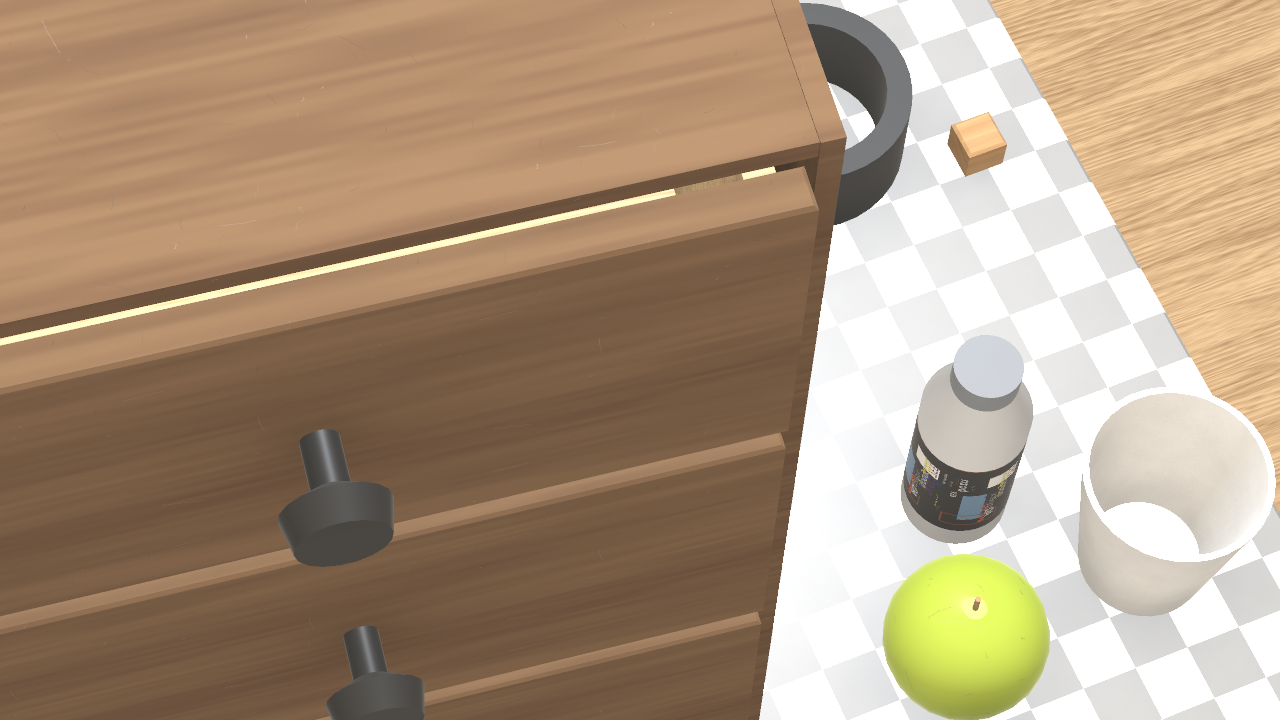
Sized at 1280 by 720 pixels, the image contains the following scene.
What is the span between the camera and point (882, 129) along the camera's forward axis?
4.300ft

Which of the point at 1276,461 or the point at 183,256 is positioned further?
the point at 1276,461

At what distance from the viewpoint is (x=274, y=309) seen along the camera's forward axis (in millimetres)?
605

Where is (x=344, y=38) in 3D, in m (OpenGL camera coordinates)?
(-0.068, 0.074, -0.628)

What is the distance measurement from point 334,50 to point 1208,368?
1.736 metres

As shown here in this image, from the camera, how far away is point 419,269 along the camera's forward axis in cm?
61.0

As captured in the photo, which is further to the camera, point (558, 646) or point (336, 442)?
point (558, 646)

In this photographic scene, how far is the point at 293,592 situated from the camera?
0.730 meters

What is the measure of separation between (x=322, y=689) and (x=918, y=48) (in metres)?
0.687

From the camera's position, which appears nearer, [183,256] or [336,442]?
[183,256]

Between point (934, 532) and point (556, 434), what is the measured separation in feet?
1.958

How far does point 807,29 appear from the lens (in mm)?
630

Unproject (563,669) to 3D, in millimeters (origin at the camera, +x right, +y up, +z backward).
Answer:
(-23, -94, -835)

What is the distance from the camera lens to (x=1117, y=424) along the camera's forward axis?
1.205 m

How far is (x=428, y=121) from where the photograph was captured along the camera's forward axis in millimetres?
618

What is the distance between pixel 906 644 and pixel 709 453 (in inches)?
18.74

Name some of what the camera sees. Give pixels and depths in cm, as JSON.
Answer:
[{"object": "bottle", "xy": [967, 442], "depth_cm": 117.8}, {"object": "cup", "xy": [1168, 497], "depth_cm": 126.2}]

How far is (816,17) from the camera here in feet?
4.395
